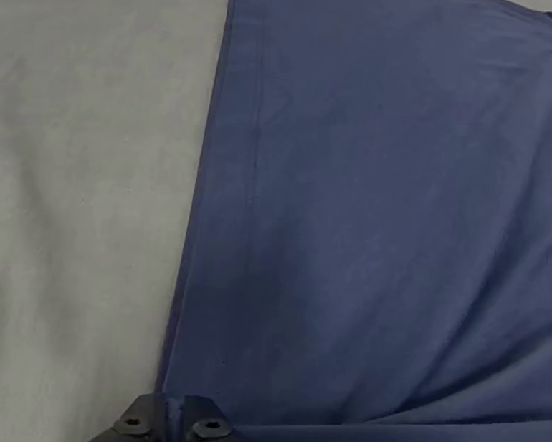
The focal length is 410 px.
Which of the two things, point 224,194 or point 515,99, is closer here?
point 224,194

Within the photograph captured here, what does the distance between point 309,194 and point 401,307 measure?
0.058 meters

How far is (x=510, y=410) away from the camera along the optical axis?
0.129 m

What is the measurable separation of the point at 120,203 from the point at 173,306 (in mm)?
49

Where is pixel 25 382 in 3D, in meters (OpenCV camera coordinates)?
(-0.076, 0.052, 0.104)

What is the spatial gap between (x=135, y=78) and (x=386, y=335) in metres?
0.173

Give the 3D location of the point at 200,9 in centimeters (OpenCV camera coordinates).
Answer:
(-4.7, -14.9, 25.9)

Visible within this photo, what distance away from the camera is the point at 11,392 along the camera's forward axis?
0.101m

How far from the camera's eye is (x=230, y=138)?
18.1 cm

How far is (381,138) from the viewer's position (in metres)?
0.197

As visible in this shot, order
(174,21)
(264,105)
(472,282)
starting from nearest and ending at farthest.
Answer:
(472,282), (264,105), (174,21)

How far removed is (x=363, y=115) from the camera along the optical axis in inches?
8.12

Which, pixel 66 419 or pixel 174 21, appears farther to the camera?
pixel 174 21

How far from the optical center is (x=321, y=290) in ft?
0.471

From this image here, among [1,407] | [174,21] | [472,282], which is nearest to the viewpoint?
[1,407]

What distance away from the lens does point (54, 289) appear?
0.124m

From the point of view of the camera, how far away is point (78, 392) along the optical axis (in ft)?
0.350

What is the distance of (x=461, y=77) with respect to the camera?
0.254 metres

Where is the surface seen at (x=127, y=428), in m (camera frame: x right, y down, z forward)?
(-0.033, 0.049, 0.083)

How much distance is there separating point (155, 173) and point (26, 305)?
0.074 meters

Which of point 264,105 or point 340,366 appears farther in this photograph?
point 264,105

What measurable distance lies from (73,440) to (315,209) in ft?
0.394

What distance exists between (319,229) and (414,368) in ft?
0.205
